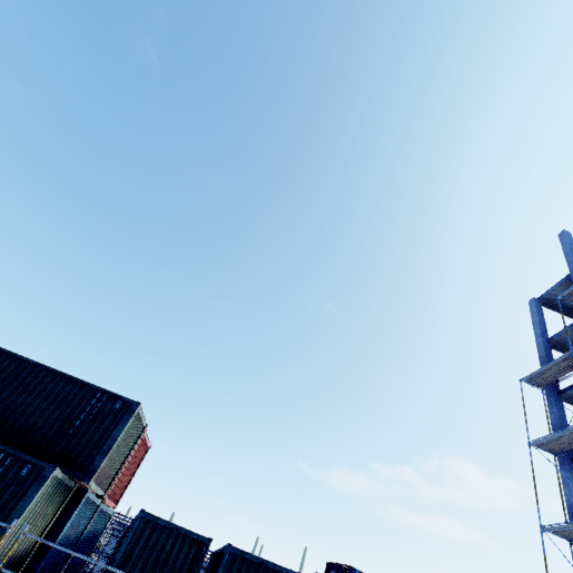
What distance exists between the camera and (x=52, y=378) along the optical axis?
1299cm

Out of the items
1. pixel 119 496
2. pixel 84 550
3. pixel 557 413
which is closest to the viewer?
pixel 84 550

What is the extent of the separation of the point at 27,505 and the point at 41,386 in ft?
13.4

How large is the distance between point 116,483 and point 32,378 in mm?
5195

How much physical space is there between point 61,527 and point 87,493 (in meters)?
0.98

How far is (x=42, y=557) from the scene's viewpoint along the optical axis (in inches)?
437

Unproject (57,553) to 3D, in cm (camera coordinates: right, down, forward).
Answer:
(-707, 829, 1209)

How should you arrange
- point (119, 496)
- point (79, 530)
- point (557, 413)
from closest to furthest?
point (79, 530), point (119, 496), point (557, 413)

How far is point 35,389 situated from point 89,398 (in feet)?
5.70

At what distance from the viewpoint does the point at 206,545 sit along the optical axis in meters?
11.7

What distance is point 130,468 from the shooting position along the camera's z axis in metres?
15.7

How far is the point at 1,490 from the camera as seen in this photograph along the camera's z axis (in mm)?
9831

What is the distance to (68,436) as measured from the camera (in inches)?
472

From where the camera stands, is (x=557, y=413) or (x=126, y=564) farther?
(x=557, y=413)

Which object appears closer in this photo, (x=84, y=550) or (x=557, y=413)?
(x=84, y=550)

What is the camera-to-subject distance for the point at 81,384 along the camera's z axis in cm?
1301

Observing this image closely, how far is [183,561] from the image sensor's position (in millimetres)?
11454

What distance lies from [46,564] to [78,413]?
13.8 ft

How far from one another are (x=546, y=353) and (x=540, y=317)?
317cm

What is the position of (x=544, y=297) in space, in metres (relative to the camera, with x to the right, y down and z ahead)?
(19.71, 0.79, 25.71)

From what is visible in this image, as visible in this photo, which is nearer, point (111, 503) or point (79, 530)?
point (79, 530)

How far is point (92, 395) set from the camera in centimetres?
1288

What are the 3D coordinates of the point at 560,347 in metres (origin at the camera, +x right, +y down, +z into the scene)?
(19.04, 4.19, 23.50)
